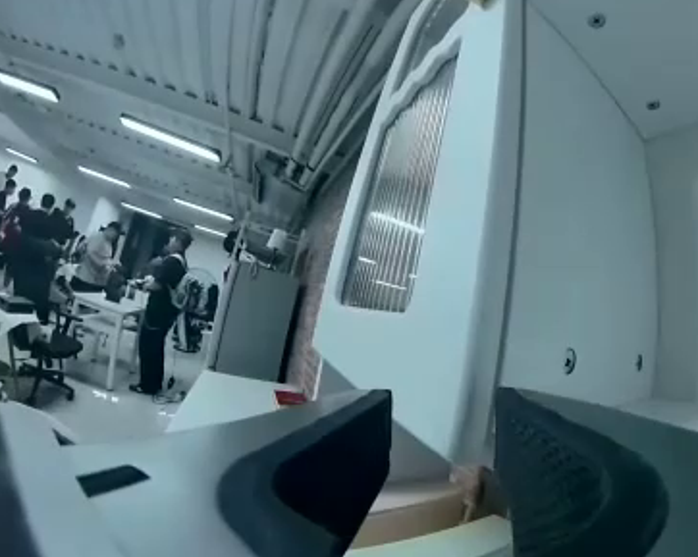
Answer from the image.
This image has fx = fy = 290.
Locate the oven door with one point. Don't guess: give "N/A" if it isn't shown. N/A
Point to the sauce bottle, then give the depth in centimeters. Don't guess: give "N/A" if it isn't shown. N/A
